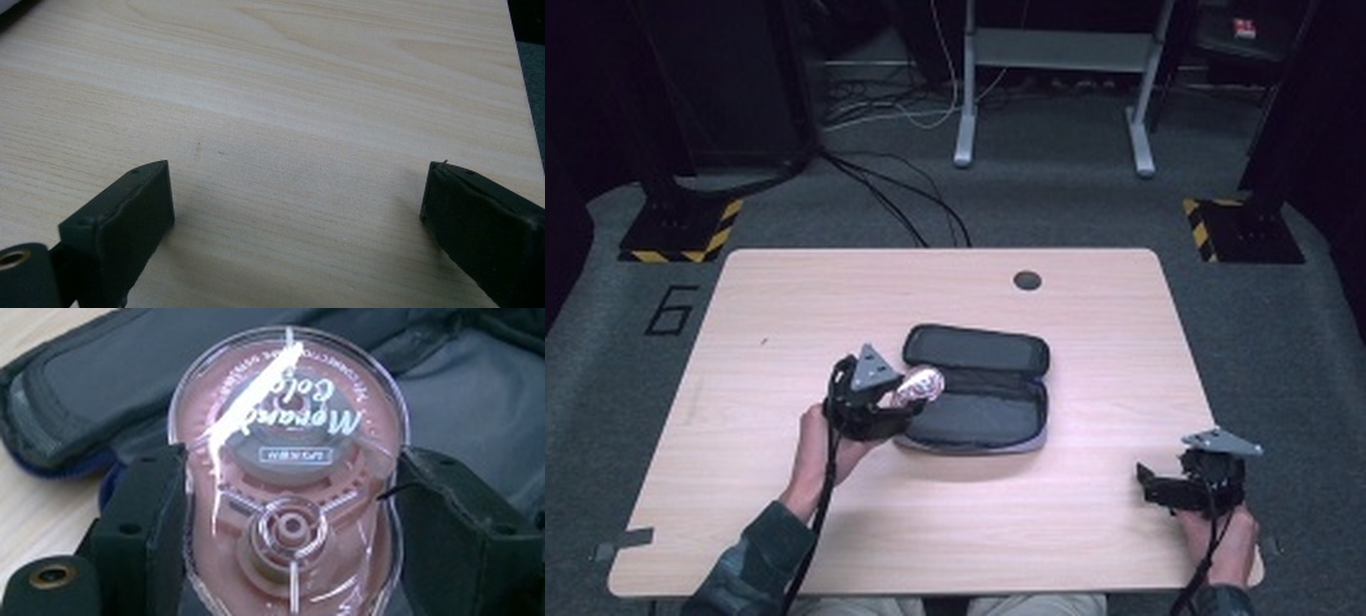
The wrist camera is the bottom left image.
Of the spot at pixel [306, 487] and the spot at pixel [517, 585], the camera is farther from the spot at pixel [306, 487].
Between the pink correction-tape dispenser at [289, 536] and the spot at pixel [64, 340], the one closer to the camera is the pink correction-tape dispenser at [289, 536].
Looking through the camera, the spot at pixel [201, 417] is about 4.4 inches away.
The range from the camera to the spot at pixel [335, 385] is 4.5 inches.
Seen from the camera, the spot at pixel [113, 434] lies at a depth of 7.7 inches.
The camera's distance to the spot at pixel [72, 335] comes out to 10.4 inches.
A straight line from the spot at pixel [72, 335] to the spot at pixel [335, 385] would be 7.6 inches long.
